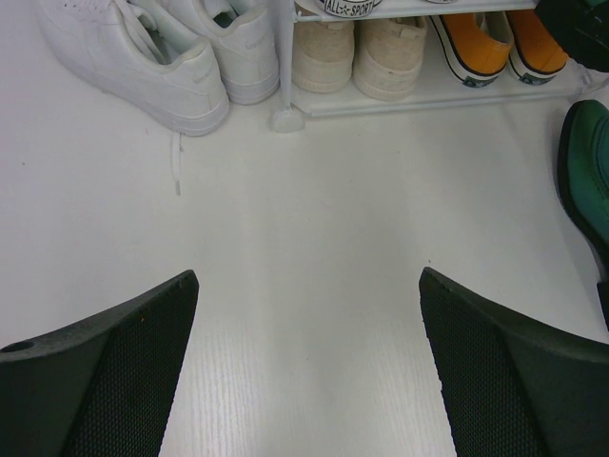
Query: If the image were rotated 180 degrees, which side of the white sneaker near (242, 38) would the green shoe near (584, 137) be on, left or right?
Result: left
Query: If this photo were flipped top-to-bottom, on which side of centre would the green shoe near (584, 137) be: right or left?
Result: right
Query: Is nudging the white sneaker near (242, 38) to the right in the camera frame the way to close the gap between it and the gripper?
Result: yes
